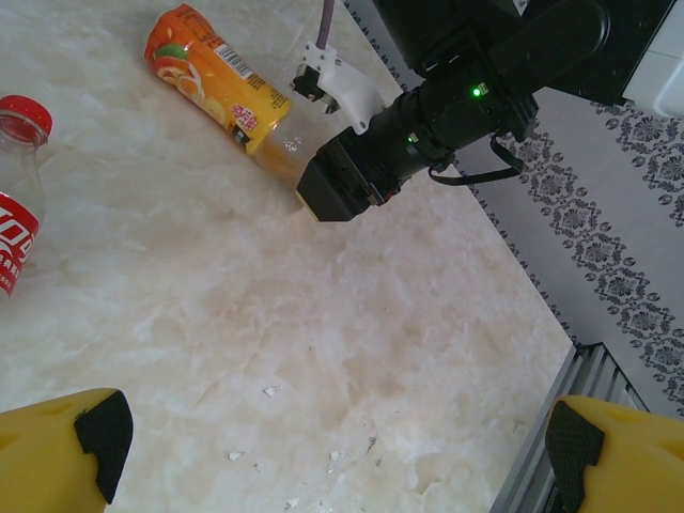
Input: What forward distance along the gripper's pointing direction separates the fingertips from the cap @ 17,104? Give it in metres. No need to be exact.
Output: 0.20 m
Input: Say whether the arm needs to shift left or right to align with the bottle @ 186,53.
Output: Left
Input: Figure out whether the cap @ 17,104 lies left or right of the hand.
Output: Left
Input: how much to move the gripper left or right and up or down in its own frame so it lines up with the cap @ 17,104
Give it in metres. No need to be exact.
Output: Left 0.20 m; up 0.05 m
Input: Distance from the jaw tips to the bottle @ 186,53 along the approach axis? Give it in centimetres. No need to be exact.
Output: 32 cm
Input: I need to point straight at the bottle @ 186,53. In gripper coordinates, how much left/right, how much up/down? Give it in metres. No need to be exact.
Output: Left 0.13 m; up 0.07 m
